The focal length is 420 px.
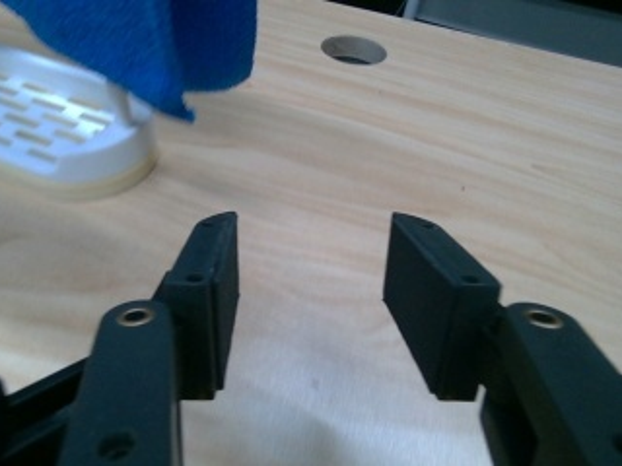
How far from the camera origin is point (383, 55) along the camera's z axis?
12.73 inches

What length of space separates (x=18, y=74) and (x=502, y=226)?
0.268 meters

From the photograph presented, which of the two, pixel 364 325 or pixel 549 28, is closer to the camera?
pixel 364 325

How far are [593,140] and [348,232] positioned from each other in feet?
0.602

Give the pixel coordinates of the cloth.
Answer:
[148,37]

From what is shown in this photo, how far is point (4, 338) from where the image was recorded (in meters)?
0.138

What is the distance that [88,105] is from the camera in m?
0.213

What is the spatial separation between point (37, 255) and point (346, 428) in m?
0.136

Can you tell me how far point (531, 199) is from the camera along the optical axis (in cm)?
22.5

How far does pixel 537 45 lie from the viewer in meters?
1.373

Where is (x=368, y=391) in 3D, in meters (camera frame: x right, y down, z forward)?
(0.019, 0.054, 0.145)

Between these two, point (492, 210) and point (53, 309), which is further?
point (492, 210)

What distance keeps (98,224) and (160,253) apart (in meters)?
0.033

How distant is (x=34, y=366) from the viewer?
0.439 feet

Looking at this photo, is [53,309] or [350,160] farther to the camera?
[350,160]

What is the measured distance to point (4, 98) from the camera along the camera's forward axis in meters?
0.209

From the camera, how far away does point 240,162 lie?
217 mm

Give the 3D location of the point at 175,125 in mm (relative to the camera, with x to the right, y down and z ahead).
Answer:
(-76, -61, 232)
